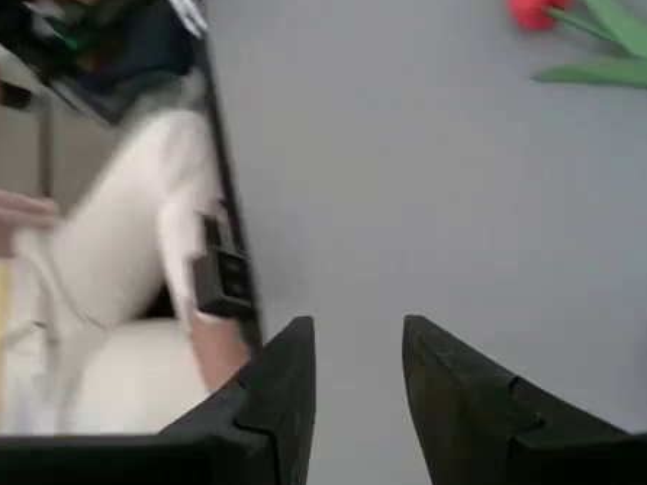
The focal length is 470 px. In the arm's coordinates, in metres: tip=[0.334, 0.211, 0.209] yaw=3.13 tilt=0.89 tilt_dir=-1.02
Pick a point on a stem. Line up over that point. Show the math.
Stem: pixel (591, 25)
Where the gripper would land: (526, 394)
Error right in the image ≈ 0.073 m
Error up in the image ≈ 0.222 m
Image right, in the arm's axes = (cos(yaw), sin(yaw)) = (cos(3.13), sin(3.13)) = (-1.000, 0.012)
Image up, in the arm's axes = (-sin(yaw), cos(yaw)) = (-0.012, -1.000)
Move = error right × image right + error up × image up = 0.073 × (-1.000, 0.012) + 0.222 × (-0.012, -1.000) = (-0.076, -0.221) m
Target = tip + move = (0.334, 0.211) + (-0.076, -0.221) = (0.258, -0.010) m
Length of the move = √((-0.076)² + (-0.221)²) = 0.234 m
Lined up before the move (within 0.02 m)? 0.234 ≥ 0.02, so no
